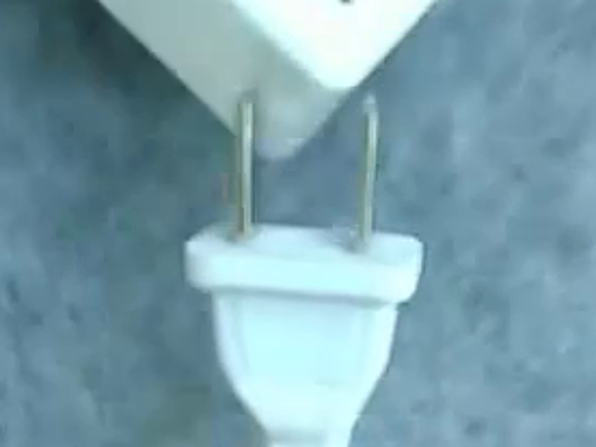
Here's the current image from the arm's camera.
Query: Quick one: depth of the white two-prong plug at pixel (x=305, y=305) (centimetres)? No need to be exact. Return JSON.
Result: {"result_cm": 11}
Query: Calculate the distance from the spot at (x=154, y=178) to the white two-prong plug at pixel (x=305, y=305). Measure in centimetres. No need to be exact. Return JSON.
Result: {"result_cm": 3}
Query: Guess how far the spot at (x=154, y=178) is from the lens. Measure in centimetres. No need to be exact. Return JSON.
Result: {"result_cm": 13}
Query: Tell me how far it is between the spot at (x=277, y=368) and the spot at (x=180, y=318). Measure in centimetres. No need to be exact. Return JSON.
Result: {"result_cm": 3}
